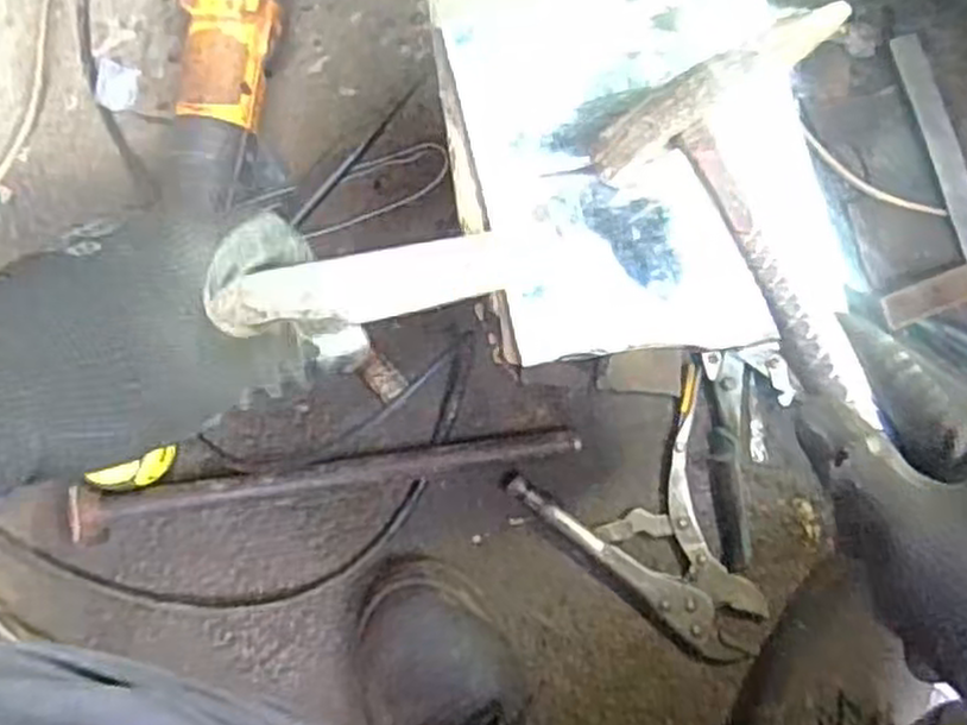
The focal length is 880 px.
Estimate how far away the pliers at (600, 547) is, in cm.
67.0
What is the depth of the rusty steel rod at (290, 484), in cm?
65.6
